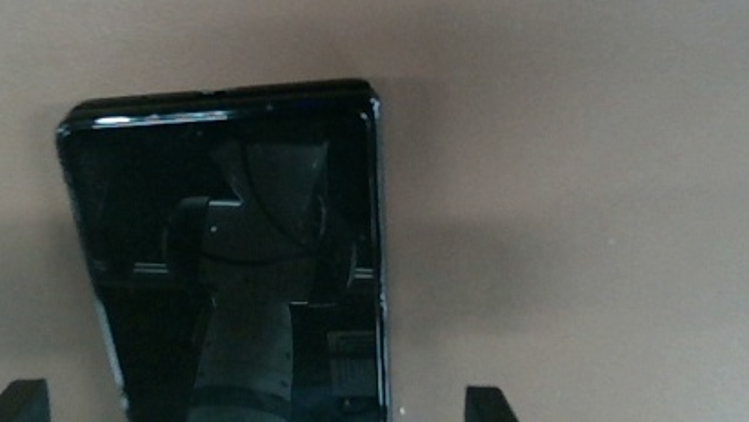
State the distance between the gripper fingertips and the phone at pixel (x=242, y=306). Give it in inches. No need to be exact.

The phone at pixel (x=242, y=306) is 1in away.

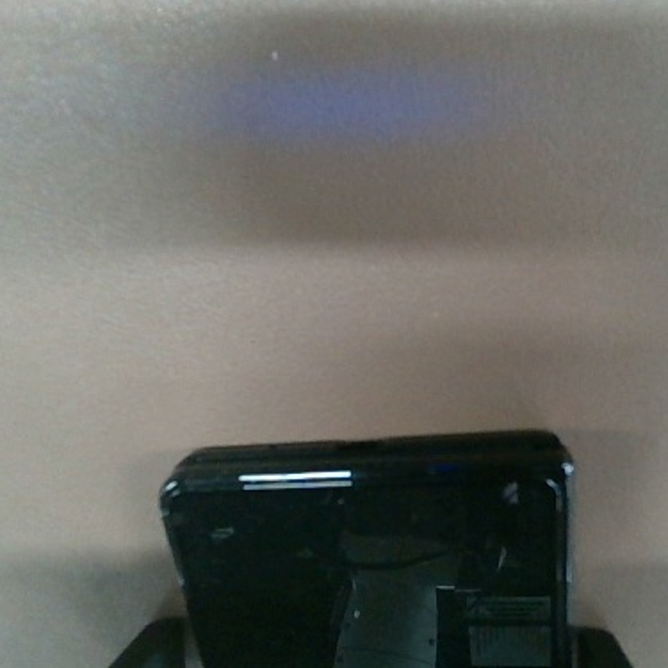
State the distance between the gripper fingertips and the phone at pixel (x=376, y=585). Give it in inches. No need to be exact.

The phone at pixel (x=376, y=585) is 2in away.

